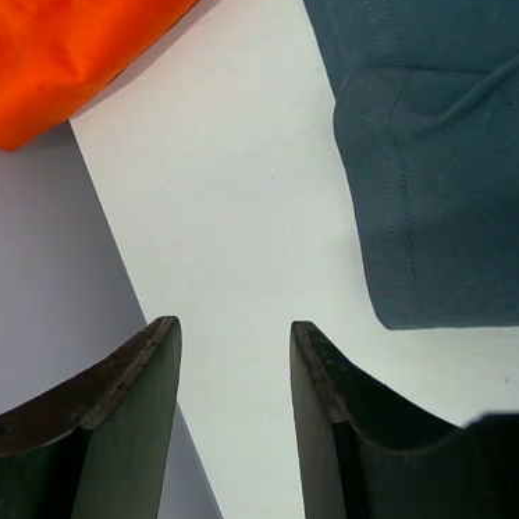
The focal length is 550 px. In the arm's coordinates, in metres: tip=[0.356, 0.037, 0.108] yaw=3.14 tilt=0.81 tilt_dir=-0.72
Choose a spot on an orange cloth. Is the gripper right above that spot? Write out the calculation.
Orange cloth: pixel (39, 10)
Where the gripper would land: (366, 251)
Error right in the picture ≈ -0.184 m
Error up in the picture ≈ 0.090 m
Picture right, in the arm's axes = (cos(yaw), sin(yaw)) = (cos(3.14), sin(3.14)) = (-1.000, 0.002)
Picture up, in the arm's axes = (-sin(yaw), cos(yaw)) = (-0.002, -1.000)
Move = error right * picture right + error up * picture up = -0.184 * (-1.000, 0.002) + 0.090 * (-0.002, -1.000) = (0.184, -0.090) m
Goal = tip + move = (0.356, 0.037) + (0.184, -0.090) = (0.540, -0.053) m
Distance to move = sqrt(0.184^2 + (-0.090)^2) = 0.205 m
Lined up (within 0.02 m)? 0.205 >= 0.02, so no
